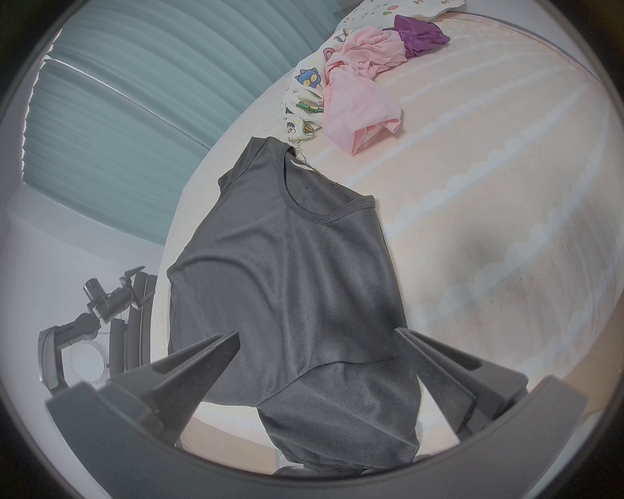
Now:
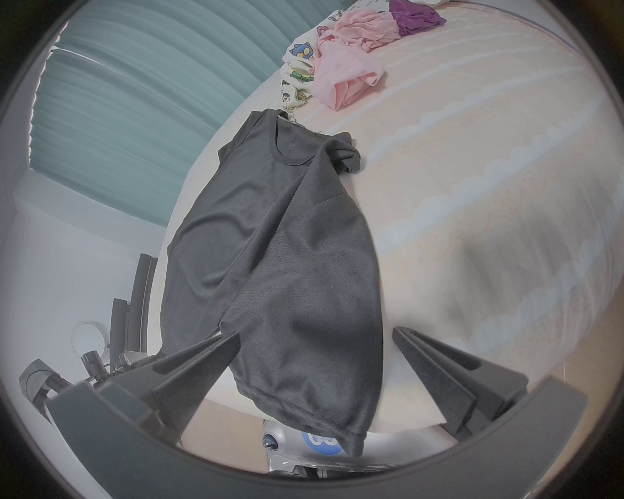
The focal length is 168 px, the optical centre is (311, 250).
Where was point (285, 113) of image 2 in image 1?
[292, 149]
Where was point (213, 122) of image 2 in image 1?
[208, 139]
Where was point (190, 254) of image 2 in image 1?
[196, 292]
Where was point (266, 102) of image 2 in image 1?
[265, 124]
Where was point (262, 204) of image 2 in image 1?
[279, 260]
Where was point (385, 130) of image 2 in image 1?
[410, 193]
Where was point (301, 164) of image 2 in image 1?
[322, 224]
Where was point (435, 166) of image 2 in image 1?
[461, 247]
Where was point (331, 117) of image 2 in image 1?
[347, 163]
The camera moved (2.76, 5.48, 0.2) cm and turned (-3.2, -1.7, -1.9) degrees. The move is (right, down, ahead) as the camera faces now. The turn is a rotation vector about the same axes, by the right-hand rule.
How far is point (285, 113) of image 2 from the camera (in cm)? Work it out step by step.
In image 1: (292, 149)
Lens distortion: too large to triangulate
Estimated depth ≈ 24.1 cm
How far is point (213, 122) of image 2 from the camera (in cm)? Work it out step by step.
In image 1: (208, 139)
Lens distortion: too large to triangulate
Estimated depth ≈ 114.0 cm
